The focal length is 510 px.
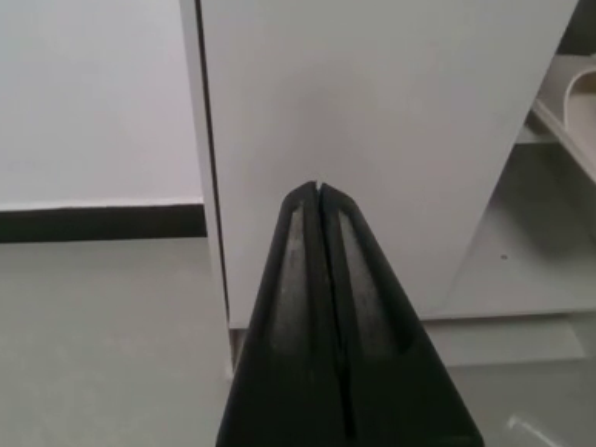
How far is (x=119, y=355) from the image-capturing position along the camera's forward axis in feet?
2.345

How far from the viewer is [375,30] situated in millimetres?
344

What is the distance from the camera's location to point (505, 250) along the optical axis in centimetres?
70.9

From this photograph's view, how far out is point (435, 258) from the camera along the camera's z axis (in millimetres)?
534

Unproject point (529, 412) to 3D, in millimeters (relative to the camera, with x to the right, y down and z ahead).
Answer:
(329, 271, 721)

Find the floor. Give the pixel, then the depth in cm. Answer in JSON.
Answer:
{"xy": [17, 355], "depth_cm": 70.4}

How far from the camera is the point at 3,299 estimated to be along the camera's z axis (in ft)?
2.474

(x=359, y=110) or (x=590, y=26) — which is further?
(x=590, y=26)

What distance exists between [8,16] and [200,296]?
1.521 ft

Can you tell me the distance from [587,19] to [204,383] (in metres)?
0.717

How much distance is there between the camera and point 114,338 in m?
0.730

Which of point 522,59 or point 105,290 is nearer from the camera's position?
point 522,59

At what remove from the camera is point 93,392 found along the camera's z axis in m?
0.680

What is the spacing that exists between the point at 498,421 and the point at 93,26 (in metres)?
0.759

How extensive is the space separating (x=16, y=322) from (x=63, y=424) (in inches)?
7.25

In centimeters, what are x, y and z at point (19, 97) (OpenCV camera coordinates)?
(-38.2, -17.2, 65.4)

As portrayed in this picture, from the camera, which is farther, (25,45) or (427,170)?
(25,45)

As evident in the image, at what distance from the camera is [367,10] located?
0.333m
